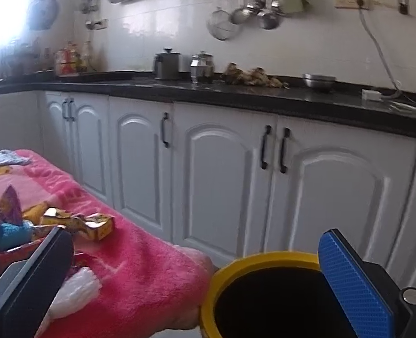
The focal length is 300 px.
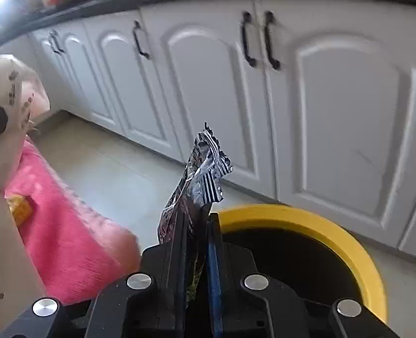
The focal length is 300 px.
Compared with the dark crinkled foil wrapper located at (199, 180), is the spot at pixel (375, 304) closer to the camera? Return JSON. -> {"result": false}
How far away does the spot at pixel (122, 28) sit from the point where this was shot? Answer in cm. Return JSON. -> {"result_cm": 87.8}
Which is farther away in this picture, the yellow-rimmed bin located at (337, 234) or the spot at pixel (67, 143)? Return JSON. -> {"result": "spot at pixel (67, 143)"}
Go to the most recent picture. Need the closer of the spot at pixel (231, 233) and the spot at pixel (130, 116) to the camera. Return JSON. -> {"result": "spot at pixel (231, 233)"}
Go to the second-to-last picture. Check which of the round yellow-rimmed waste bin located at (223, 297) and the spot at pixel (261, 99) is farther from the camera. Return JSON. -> {"result": "spot at pixel (261, 99)"}
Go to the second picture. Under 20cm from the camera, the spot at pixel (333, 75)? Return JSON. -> {"result": false}
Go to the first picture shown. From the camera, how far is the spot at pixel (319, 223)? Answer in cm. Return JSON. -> {"result_cm": 80.6}
